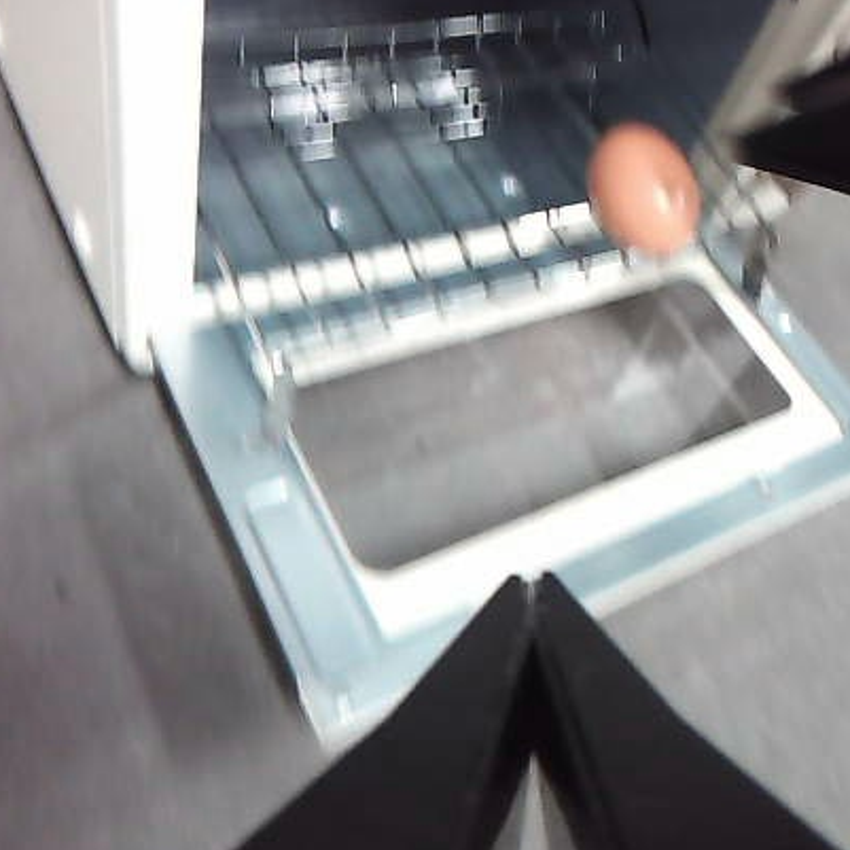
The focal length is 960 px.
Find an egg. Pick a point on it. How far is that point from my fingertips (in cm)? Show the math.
Where the fingertips would meet: pixel (540, 599), depth ≈ 12.3 cm
Egg: pixel (643, 189), depth ≈ 41.2 cm
Ahead = object depth − fingertip depth = 41.2 − 12.3 = 28.9 cm
Right of the fingertips ≈ 4.6 cm
Down from the fingertips ≈ -10.6 cm
Total distance = √(ahead² + right² + down²) = √(28.9² + 4.6² + (-10.6)²) = 31.1 cm
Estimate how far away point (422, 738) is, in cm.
8.2
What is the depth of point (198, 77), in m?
0.275
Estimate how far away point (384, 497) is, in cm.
39.8
